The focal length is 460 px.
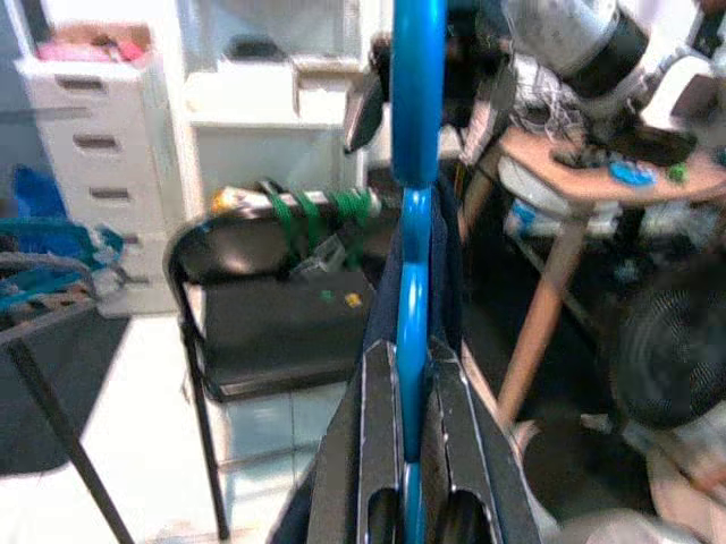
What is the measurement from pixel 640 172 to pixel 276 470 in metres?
0.92

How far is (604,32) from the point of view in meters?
0.29

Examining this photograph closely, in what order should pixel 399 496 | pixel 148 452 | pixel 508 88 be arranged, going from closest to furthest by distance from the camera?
pixel 399 496 → pixel 508 88 → pixel 148 452

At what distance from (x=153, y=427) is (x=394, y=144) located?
3.678 ft

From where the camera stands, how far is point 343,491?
0.07 meters

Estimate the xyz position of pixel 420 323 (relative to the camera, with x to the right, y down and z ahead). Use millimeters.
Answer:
(12, 11, 96)

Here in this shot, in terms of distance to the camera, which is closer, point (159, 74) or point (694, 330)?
point (694, 330)

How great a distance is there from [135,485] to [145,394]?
0.23 meters

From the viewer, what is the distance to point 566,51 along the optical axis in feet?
1.00

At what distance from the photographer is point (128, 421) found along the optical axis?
1.03 metres

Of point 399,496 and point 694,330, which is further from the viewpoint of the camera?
point 694,330

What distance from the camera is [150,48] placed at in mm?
1234

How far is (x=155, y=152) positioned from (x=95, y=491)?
2.658 ft

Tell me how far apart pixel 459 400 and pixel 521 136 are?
0.93m

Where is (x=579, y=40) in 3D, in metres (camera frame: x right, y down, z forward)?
(0.142, -0.154, 0.298)

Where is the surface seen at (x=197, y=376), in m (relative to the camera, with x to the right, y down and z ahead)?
(-0.304, 0.192, 0.826)

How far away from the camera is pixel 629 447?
104.5cm

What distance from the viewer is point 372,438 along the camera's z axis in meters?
0.07

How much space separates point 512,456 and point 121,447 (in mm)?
1117

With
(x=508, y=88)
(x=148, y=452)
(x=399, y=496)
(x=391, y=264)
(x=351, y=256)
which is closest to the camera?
(x=399, y=496)

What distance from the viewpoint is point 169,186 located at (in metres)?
1.24

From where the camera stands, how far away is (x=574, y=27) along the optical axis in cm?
29.2

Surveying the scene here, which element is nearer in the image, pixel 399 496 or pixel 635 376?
pixel 399 496
